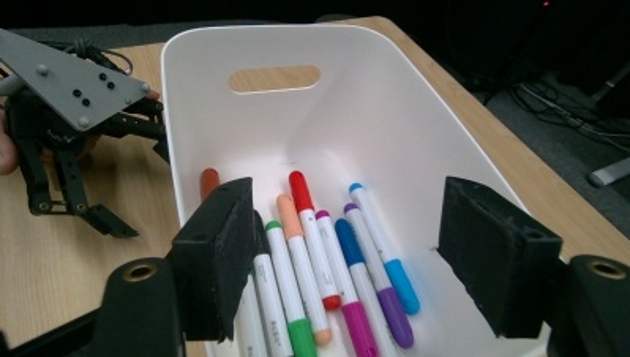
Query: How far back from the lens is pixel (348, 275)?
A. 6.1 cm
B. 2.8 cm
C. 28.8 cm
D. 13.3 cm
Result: C. 28.8 cm
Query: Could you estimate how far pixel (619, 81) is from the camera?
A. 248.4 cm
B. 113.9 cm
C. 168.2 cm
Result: C. 168.2 cm
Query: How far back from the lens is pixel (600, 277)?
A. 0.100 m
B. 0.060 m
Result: B. 0.060 m
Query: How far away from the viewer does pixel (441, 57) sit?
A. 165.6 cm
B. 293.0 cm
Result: A. 165.6 cm
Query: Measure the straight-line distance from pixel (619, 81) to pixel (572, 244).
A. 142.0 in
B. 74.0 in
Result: B. 74.0 in
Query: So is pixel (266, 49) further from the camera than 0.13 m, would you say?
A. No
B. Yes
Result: B. Yes
